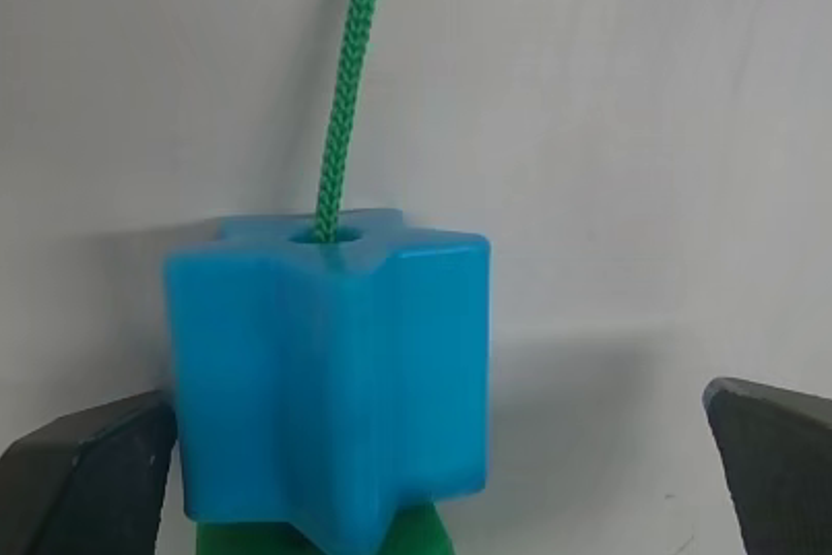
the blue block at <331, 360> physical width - 0.033 metres.
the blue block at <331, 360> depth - 0.076 metres.
